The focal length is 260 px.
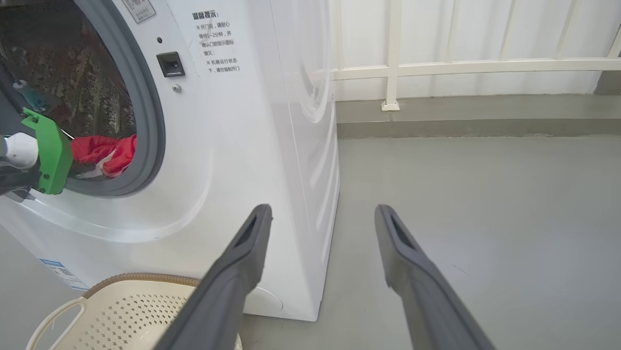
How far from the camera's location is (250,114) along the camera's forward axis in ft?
0.76

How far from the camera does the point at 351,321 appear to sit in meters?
0.47

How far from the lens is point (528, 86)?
38.45 inches

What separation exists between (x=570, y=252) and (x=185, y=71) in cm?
74.9

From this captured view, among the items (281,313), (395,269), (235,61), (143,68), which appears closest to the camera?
(395,269)

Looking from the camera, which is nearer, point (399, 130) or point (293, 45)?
point (293, 45)

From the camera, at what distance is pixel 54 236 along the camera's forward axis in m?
0.44

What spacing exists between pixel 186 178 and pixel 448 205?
0.62 metres

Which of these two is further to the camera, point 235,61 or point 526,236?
point 526,236

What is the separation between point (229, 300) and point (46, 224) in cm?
54.7

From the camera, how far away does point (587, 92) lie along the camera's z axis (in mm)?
949

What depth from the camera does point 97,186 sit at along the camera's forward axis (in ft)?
1.21

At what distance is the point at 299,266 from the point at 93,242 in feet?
1.15

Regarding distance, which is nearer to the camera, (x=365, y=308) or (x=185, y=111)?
(x=185, y=111)

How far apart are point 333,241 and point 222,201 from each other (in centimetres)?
37.5

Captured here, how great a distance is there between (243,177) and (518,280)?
1.803 ft

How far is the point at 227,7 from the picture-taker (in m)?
0.18

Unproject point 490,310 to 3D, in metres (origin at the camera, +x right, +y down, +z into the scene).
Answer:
(0.315, 0.239, 0.450)

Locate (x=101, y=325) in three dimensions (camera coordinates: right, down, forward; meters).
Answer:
(-0.357, 0.257, 0.437)

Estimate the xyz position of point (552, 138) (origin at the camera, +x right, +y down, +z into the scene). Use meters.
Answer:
(0.813, -0.123, 0.836)

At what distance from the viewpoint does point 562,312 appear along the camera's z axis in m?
0.43

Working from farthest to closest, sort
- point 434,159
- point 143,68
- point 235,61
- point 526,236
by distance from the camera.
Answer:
point 434,159, point 526,236, point 143,68, point 235,61

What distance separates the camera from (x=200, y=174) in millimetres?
308
